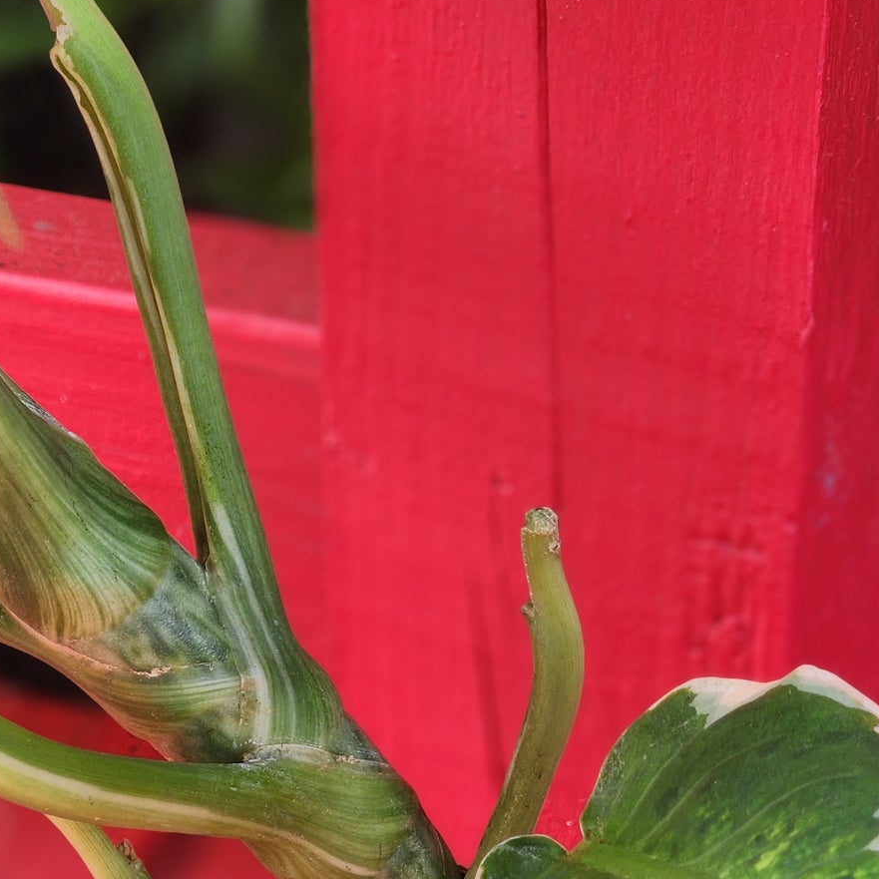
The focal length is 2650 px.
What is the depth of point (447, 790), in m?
0.51
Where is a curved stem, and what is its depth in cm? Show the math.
Position in the image: (545, 684)
Opposite edges: (526, 831), (553, 512)
Size in the image = sqrt((553 - 526)^2 + (831 - 512)^2) = 320 px
Actual size ≈ 3.9 cm
Distance = focal length * actual size / size in the image = 2650 * 3.9 / 320 = 32.3 cm
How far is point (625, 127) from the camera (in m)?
0.40
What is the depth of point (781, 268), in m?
0.40
